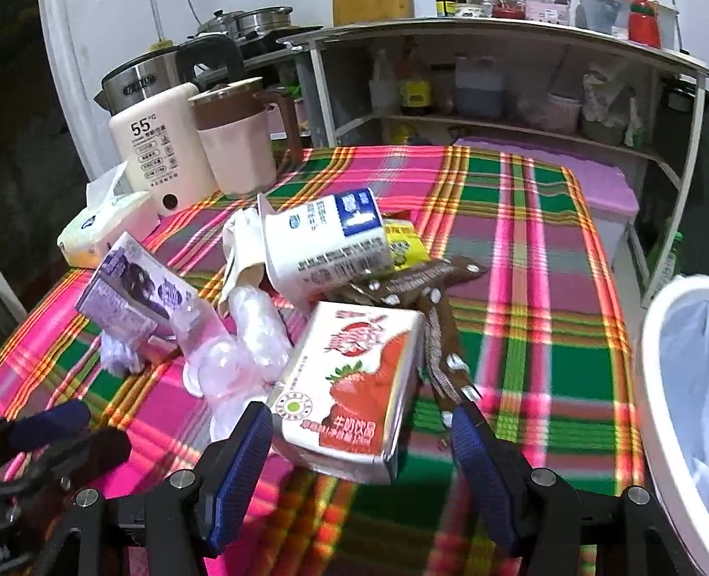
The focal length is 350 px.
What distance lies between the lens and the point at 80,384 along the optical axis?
19.6 centimetres

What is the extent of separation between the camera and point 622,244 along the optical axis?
1003mm

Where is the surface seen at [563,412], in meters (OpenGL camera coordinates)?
(0.098, -0.056, -0.136)

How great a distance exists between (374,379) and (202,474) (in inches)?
2.92

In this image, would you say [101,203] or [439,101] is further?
[439,101]

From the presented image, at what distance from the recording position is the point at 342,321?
15.5 cm

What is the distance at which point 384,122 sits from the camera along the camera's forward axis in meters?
1.209

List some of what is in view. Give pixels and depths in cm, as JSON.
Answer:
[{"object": "strawberry carton", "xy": [351, 389], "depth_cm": 12.9}]

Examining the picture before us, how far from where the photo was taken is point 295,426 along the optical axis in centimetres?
12.0

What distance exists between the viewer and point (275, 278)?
0.172 metres

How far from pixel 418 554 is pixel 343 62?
117.9cm

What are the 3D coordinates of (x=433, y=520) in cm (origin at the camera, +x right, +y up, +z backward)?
(3.1, -9.0, -11.2)

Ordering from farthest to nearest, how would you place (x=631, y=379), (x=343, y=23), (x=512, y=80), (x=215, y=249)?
(x=343, y=23), (x=512, y=80), (x=215, y=249), (x=631, y=379)

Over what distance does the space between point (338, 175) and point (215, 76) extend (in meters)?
0.892

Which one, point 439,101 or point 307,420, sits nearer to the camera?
point 307,420

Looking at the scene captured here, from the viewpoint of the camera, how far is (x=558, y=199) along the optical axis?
0.288m

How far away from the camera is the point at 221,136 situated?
33.9 cm

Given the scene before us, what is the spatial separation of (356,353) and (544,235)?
0.194 metres
